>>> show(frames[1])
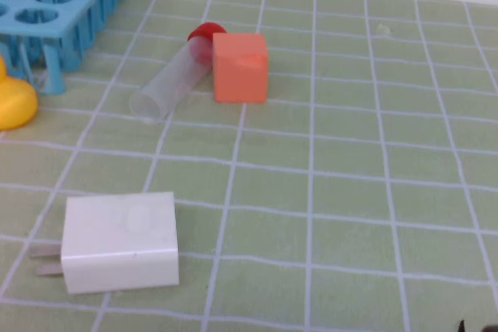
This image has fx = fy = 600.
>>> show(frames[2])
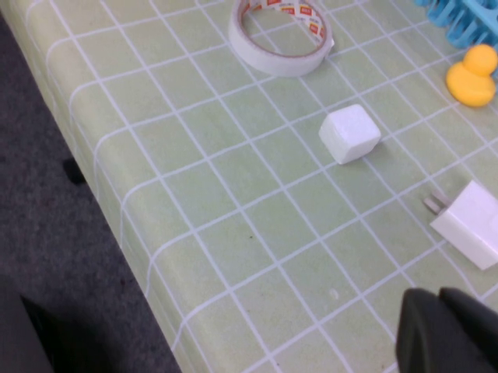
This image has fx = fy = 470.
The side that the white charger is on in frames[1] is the left.
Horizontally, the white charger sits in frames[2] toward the right.
